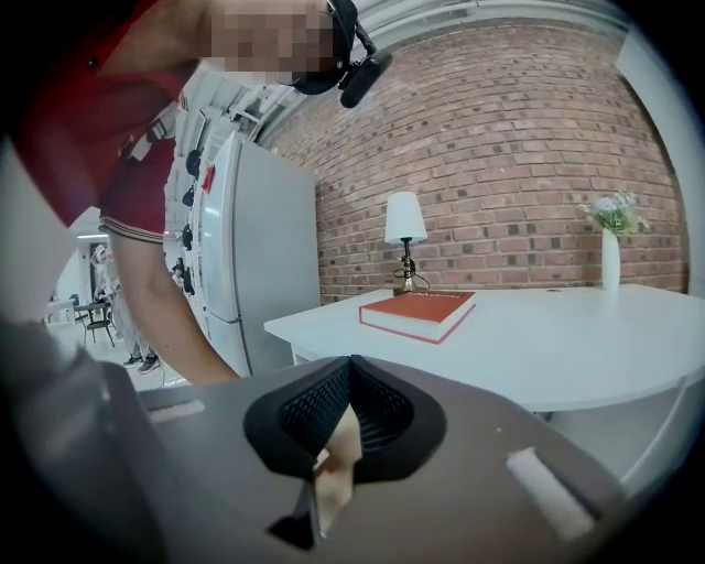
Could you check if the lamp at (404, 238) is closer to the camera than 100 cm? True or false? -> True.
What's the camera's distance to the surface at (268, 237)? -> 72.1 cm.
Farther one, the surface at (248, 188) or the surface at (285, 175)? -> The surface at (285, 175).
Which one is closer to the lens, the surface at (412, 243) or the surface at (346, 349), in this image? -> The surface at (346, 349).
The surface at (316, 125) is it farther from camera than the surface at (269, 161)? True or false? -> True.
